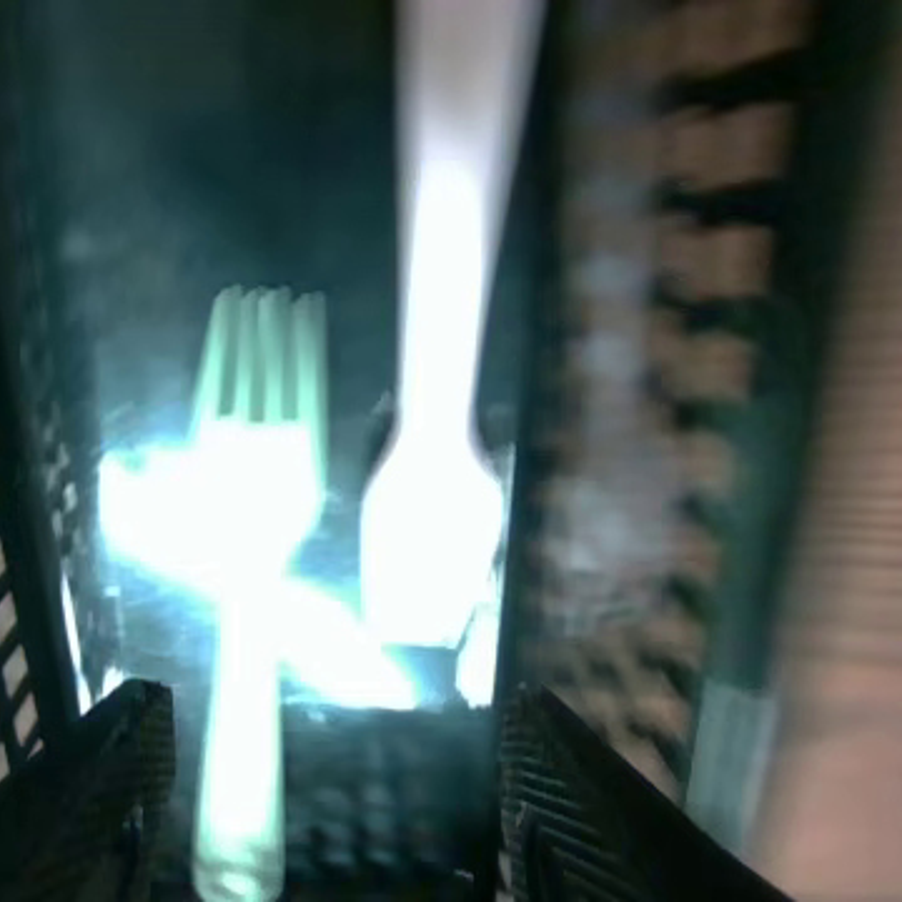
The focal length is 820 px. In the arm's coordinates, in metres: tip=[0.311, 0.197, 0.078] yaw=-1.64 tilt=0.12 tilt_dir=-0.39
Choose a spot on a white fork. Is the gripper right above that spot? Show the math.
White fork: pixel (259, 384)
Going straight down, the gripper lands at: (320, 495)
Offset right in the image ≈ -0.013 m
Offset up in the image ≈ 0.025 m
Image right, in the arm's axes = (cos(yaw), sin(yaw)) = (cos(-1.64), sin(-1.64)) = (-0.069, -0.998)
Image up, in the arm's axes = (-sin(yaw), cos(yaw)) = (0.998, -0.069)
Move = offset right × image right + offset up × image up = -0.013 × (-0.069, -0.998) + 0.025 × (0.998, -0.069) = (0.026, 0.011) m
Goal = tip + move = (0.311, 0.197) + (0.026, 0.011) = (0.337, 0.208) m
Distance to move = √(0.026² + 0.011²) = 0.028 m
Lined up (within 0.02 m)? 0.028 ≥ 0.02, so no
